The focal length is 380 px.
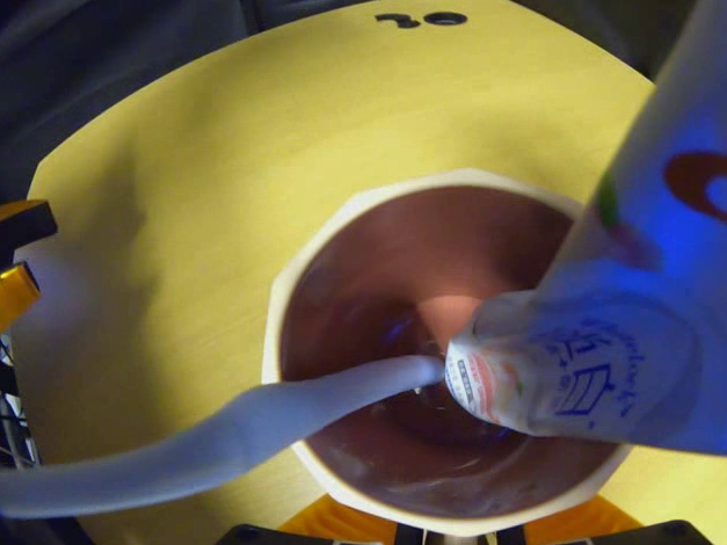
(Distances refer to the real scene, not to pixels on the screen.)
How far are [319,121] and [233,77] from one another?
0.186 m

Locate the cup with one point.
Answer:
(431, 341)

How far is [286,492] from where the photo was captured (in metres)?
0.172

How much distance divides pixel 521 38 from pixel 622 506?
489 mm

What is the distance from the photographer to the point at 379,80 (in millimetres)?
305

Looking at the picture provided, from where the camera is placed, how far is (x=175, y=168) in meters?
0.307

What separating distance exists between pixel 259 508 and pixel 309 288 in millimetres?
172

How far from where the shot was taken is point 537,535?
61mm

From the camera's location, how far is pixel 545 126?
24.5 cm

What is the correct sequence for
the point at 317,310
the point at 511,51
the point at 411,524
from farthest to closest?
the point at 511,51 → the point at 317,310 → the point at 411,524

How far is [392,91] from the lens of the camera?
0.294 m

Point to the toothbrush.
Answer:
(198,448)

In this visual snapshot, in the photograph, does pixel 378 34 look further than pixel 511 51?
Yes

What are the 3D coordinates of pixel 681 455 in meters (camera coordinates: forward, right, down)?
(0.127, 0.171, 0.122)

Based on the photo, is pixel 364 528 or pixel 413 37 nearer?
pixel 364 528

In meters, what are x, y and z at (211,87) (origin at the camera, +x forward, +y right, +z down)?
(0.368, -0.198, -0.244)

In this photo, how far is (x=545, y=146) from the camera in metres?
0.236

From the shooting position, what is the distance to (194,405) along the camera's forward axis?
0.205m

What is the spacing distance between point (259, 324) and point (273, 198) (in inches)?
4.02
